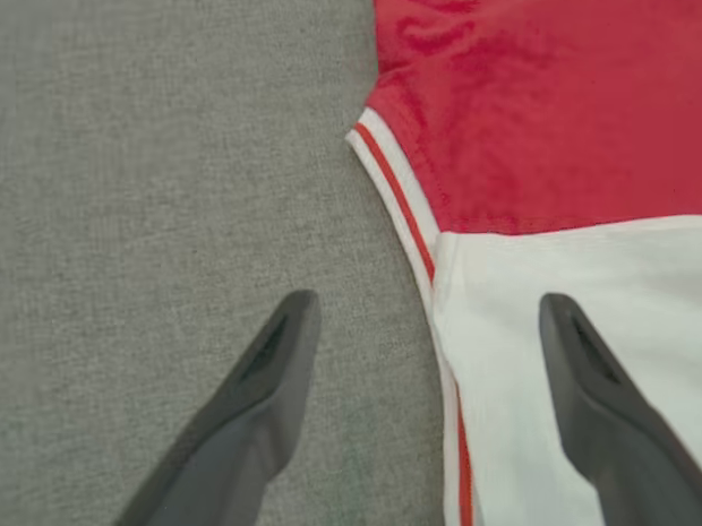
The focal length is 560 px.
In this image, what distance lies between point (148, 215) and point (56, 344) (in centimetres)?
5.0

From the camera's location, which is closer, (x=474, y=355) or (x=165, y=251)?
(x=474, y=355)

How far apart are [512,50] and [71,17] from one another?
0.173 metres

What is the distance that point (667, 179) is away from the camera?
7.67 inches

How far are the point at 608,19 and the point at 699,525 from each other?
216 mm

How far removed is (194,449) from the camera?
0.074 meters

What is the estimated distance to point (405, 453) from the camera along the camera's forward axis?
0.556 ft

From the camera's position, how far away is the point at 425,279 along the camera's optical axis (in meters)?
0.181

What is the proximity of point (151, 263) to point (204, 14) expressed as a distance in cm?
10.6

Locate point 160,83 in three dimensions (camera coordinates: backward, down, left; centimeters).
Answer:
(-21.5, -6.7, 7.0)

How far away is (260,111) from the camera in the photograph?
0.209 m

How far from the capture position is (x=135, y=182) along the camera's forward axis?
0.200 meters

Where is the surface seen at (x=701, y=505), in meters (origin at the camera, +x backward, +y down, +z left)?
(-0.059, 0.028, -0.041)

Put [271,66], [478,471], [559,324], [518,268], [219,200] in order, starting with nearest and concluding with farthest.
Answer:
1. [559,324]
2. [478,471]
3. [518,268]
4. [219,200]
5. [271,66]

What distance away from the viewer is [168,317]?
0.601 feet

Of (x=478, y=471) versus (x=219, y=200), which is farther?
(x=219, y=200)

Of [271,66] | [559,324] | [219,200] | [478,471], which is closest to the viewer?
[559,324]

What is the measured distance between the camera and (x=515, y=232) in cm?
18.7

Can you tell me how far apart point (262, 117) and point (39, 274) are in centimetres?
9.1

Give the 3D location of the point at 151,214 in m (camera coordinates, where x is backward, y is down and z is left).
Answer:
(-0.195, -0.016, 0.067)

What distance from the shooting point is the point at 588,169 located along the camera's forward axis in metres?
0.195

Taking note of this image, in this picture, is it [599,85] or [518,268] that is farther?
[599,85]

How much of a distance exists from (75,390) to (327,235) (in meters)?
0.092
